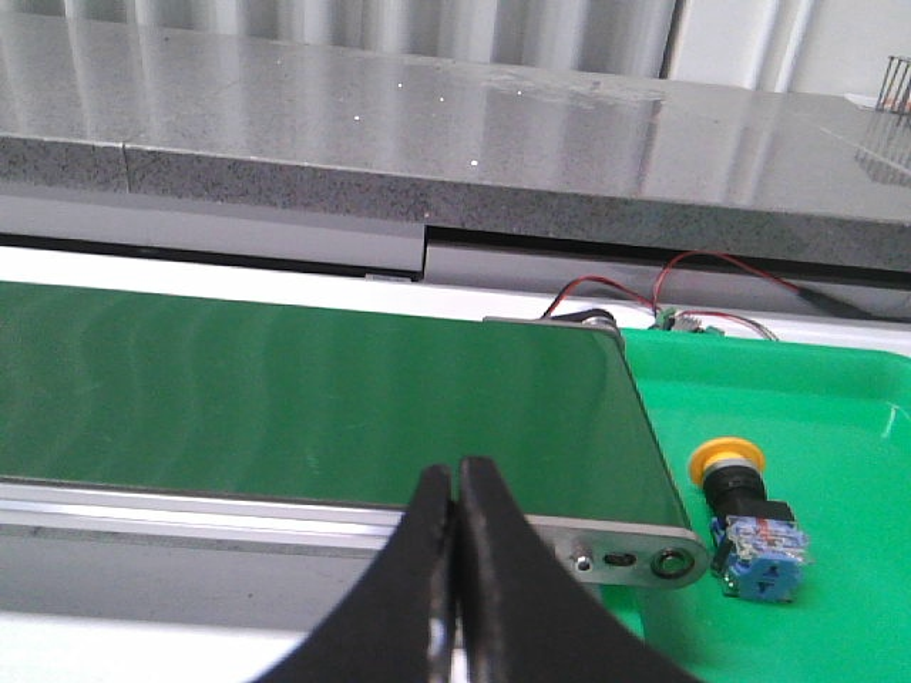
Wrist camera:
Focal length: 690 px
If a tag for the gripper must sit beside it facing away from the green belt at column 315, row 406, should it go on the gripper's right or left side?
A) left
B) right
B)
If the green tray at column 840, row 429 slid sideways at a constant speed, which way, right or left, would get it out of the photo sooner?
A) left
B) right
B)
